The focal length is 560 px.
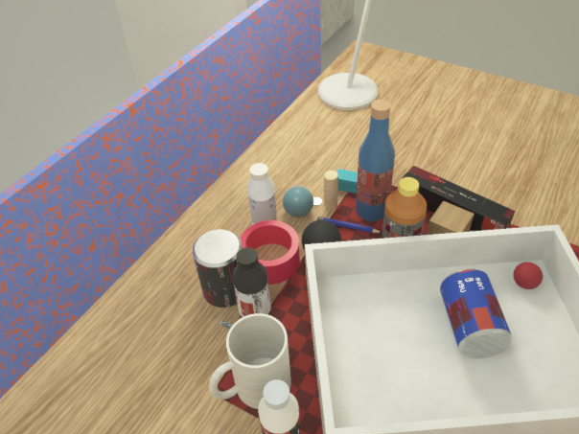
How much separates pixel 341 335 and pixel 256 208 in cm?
26.1

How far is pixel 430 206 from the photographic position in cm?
100.6

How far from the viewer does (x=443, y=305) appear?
2.868 feet

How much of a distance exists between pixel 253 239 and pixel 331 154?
28.7 cm

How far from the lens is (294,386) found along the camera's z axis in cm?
79.7

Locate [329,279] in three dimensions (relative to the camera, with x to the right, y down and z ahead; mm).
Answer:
(65, 101, 918)

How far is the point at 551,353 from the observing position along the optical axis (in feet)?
2.661

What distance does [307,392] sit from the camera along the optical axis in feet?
2.593

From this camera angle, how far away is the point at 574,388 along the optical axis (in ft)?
2.539

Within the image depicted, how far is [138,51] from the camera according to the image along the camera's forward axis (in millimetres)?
2032

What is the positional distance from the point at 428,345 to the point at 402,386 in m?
0.079

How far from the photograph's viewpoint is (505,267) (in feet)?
3.012

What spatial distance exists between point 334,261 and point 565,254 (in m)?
0.348

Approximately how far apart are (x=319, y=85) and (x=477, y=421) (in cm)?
82.7

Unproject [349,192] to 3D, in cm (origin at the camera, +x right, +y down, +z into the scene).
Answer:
(11.3, -4.7, 105.8)

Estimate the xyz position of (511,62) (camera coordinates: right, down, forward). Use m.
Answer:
(1.003, -0.697, 2.504)

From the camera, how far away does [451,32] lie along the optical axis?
2.713m

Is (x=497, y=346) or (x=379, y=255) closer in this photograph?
(x=497, y=346)

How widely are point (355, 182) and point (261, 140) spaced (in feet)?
0.820
